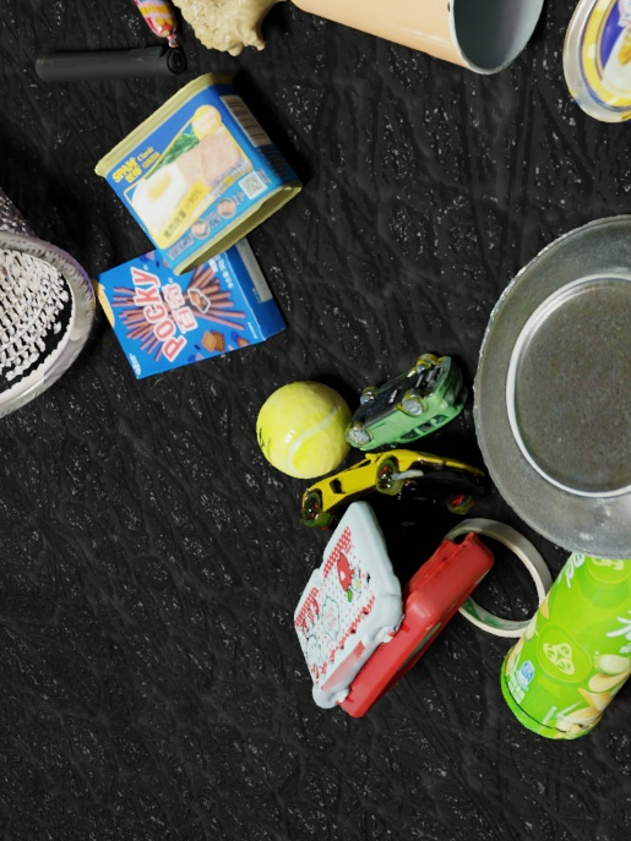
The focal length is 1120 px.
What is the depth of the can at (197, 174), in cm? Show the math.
Endpoints: (134, 220), (259, 123)
True size ≈ 9.9 cm
Apparent size = √((259 − 134)² + (220 − 123)²) = 158 px
Depth = focal length × true size / apparent size = 1120 × 9.9 / 158 = 70.2 cm
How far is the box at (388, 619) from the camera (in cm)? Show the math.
Endpoints: (449, 539), (319, 706)
True size ≈ 14.2 cm
Apparent size = √((449 − 319)² + (706 − 539)²) = 212 px
Depth = focal length × true size / apparent size = 1120 × 14.2 / 212 = 75.0 cm
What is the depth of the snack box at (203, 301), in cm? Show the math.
Endpoints: (111, 326), (265, 279)
True size ≈ 11.6 cm
Apparent size = √((265 − 111)² + (326 − 279)²) = 161 px
Depth = focal length × true size / apparent size = 1120 × 11.6 / 161 = 80.7 cm
